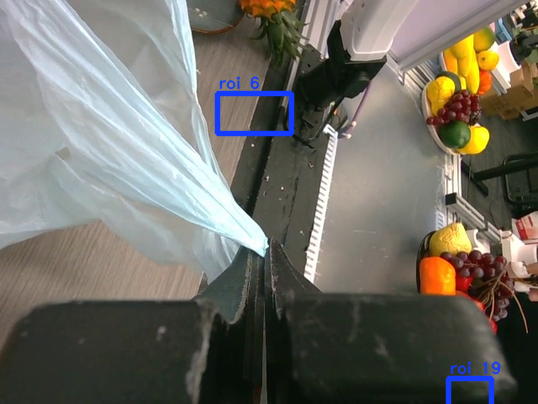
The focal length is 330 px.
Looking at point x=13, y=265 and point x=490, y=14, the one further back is point x=490, y=14.
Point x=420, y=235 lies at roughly 696 mm from the camera.
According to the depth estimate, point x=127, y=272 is 334 mm from the camera.
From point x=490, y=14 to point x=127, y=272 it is 820 mm.
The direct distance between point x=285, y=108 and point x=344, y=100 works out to 169 mm.
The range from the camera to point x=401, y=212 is 673 mm.
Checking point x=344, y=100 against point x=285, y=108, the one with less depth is point x=285, y=108.
